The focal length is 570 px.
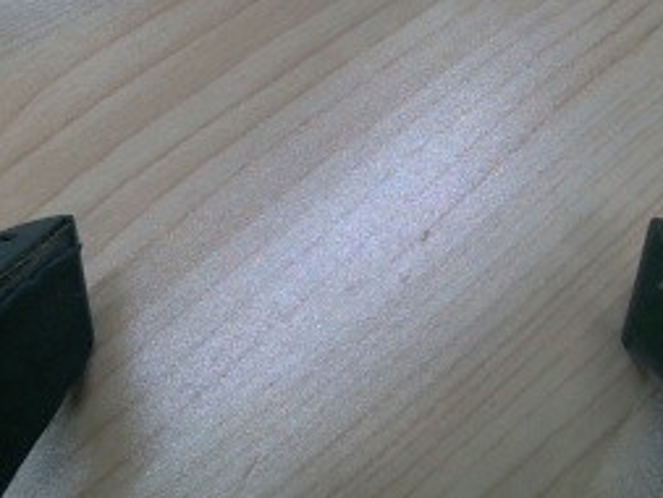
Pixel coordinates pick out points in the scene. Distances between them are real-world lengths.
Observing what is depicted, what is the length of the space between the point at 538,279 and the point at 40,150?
0.10m

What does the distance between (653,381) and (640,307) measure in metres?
0.02

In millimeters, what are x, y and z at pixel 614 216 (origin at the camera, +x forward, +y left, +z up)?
(109, -54, 6)

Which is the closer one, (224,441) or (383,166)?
(224,441)

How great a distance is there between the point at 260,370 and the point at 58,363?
0.03 m

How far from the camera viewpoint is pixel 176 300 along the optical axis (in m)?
0.10

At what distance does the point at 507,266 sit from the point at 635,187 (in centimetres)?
3.2

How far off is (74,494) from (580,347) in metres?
0.09

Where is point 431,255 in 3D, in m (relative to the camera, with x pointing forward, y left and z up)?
(0.105, -0.018, -0.001)

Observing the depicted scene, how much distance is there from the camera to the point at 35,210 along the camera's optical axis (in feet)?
0.35

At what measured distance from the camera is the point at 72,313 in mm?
81

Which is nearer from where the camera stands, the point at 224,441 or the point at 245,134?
the point at 224,441

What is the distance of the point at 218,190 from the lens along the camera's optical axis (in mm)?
109

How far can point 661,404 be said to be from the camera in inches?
3.76

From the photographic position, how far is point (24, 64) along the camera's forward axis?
119 mm

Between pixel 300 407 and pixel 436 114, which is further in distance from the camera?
pixel 436 114

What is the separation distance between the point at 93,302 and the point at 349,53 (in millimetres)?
73

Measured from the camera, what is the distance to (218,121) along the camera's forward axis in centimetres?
11.5

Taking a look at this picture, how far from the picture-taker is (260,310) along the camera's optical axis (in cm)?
10.0

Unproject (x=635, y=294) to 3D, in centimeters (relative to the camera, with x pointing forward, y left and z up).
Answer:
(8.4, -4.4, -0.7)

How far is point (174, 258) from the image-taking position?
103mm
